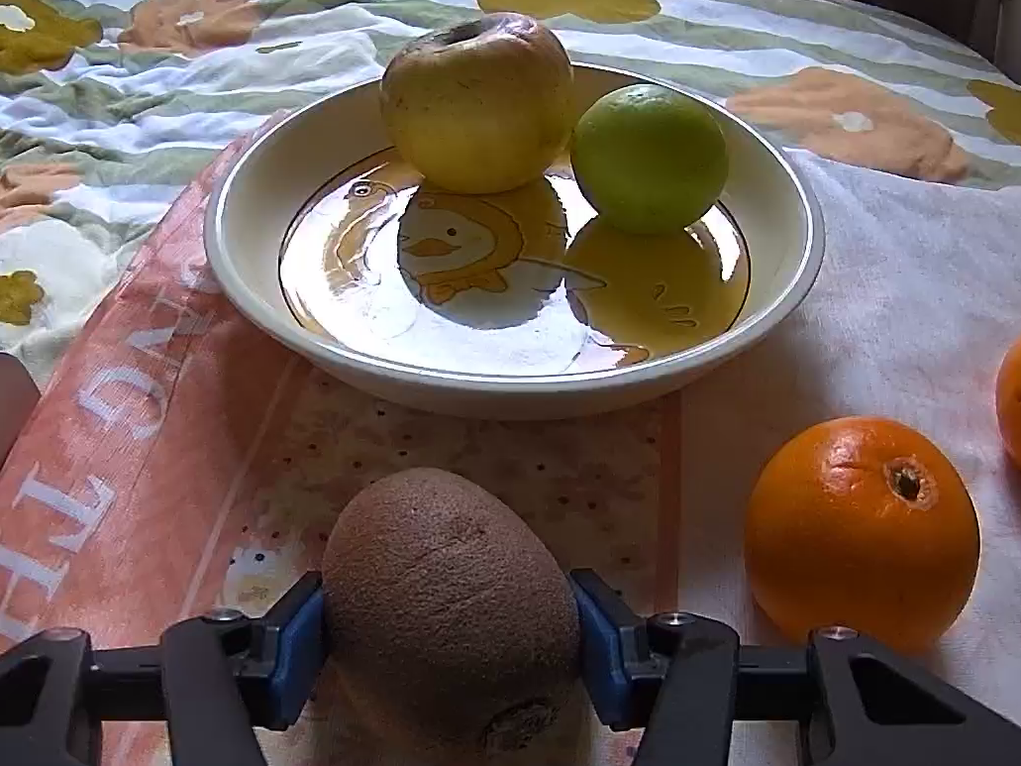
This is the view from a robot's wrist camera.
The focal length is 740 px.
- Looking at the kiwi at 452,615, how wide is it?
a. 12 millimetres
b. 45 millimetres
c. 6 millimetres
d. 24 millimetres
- b
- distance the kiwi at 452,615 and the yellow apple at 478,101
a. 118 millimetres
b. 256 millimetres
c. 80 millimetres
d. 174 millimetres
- d
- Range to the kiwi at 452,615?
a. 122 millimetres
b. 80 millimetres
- a
